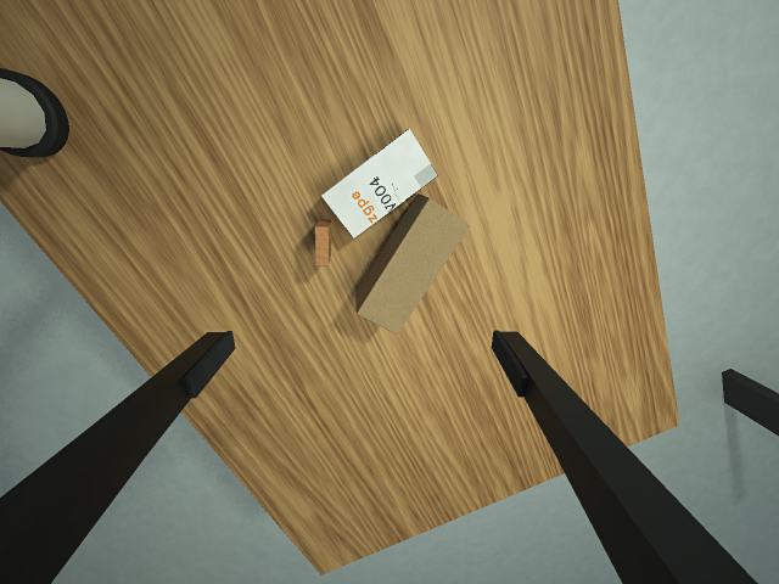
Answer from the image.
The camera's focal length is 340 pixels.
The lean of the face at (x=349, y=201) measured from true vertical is 90°.
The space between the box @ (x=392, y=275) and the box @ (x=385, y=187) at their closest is 0.9 cm.
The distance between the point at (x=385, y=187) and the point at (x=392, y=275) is 11.0 cm.
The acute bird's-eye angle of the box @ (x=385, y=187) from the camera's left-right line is 35°.
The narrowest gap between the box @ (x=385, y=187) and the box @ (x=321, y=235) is 1.4 cm.
